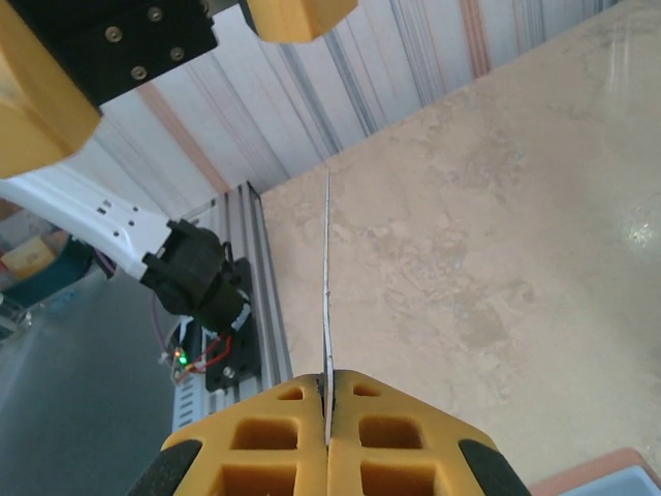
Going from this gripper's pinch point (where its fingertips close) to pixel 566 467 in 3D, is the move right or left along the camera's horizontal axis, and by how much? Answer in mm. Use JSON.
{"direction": "right", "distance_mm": 171}

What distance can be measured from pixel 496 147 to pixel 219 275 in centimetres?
39.9

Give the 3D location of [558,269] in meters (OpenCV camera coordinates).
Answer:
(0.223, 0.023, 0.392)

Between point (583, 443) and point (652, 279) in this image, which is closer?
point (583, 443)

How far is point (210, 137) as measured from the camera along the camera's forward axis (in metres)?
0.708

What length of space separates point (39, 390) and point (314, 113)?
625 mm

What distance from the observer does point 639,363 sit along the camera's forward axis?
1.025ft

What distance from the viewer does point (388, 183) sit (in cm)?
59.1

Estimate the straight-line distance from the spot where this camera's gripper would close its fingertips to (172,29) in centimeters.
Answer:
13.7

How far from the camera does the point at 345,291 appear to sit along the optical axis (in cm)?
48.9

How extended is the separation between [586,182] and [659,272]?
0.133 m

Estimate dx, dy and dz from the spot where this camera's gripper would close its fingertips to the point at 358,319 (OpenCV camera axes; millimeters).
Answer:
(34, 49, 360)

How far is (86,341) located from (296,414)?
0.707m

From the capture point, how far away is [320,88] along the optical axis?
0.693m

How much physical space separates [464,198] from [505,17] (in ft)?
1.284

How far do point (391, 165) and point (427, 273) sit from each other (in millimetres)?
221

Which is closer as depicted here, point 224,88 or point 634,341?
point 634,341

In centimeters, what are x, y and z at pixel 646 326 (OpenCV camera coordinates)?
(25.9, 6.5, 32.8)

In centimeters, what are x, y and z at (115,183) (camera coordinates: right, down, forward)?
(-38.1, -11.1, 72.4)

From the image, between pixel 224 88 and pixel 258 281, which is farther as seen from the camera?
pixel 224 88

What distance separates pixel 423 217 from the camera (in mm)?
515

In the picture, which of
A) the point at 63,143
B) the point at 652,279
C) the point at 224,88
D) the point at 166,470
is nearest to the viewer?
the point at 166,470

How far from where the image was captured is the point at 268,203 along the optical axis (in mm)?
698

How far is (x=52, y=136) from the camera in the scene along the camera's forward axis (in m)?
0.087

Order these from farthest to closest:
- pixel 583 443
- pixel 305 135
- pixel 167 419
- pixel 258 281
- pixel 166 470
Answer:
pixel 305 135 > pixel 258 281 > pixel 167 419 > pixel 583 443 > pixel 166 470

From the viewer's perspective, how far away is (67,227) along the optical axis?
0.408m

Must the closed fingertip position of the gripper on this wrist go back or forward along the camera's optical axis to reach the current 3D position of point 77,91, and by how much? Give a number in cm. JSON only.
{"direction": "forward", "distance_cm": 2.8}
